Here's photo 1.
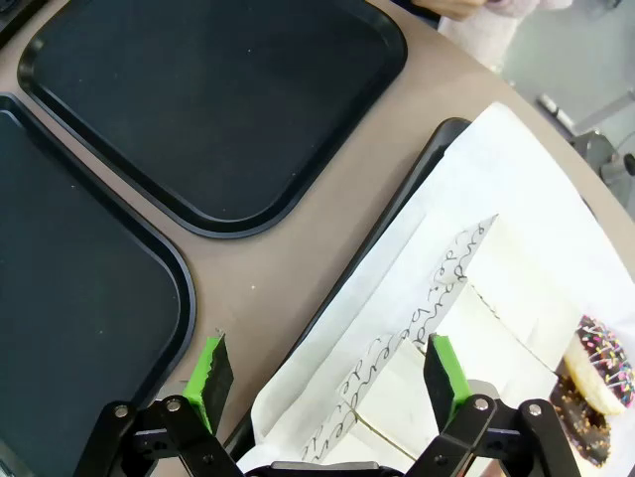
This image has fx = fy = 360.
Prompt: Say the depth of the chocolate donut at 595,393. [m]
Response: approximately 0.214 m

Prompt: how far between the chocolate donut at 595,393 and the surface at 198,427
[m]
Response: approximately 0.300 m

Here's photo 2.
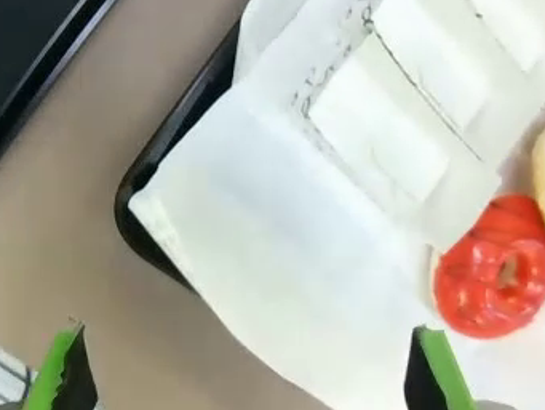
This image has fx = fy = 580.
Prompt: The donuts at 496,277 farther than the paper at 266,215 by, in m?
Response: approximately 0.039 m

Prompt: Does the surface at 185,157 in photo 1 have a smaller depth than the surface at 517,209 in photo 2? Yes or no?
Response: yes

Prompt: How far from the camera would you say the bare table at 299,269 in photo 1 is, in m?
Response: approximately 0.240 m

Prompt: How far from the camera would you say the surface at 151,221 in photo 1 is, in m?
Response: approximately 0.228 m

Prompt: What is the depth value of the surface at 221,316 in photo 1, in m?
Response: approximately 0.230 m

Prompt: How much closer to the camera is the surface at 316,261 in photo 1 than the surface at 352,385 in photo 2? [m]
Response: 0.047 m

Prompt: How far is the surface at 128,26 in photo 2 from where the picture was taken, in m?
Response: approximately 0.246 m

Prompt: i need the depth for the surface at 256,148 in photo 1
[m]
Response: approximately 0.242 m

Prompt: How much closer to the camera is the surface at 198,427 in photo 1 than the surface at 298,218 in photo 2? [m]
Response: 0.166 m

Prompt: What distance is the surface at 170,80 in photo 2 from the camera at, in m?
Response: approximately 0.257 m

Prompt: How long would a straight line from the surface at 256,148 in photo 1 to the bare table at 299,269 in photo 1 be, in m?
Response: approximately 0.088 m

